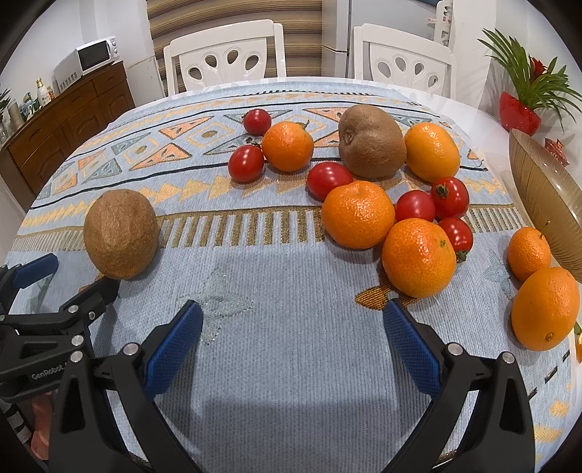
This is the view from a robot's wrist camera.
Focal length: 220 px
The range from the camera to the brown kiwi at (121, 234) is 9.9 centimetres.
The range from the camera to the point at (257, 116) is 20.0 centimetres.
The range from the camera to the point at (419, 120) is 24.1 centimetres.
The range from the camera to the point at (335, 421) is 7.6 centimetres.
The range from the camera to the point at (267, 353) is 9.8 centimetres.
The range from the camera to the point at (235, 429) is 7.4 centimetres.
